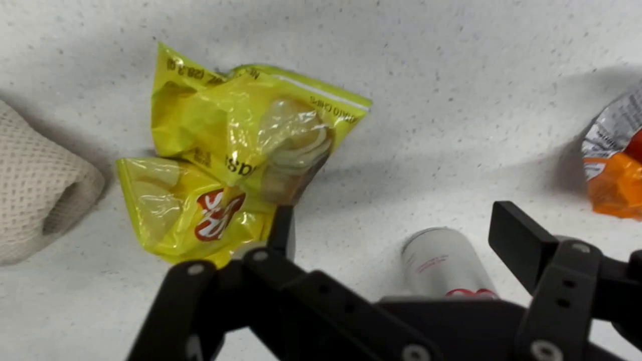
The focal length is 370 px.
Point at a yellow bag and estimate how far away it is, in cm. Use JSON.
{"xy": [255, 122], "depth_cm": 19.7}
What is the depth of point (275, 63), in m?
0.214
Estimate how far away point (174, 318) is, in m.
0.090
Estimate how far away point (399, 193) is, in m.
0.266
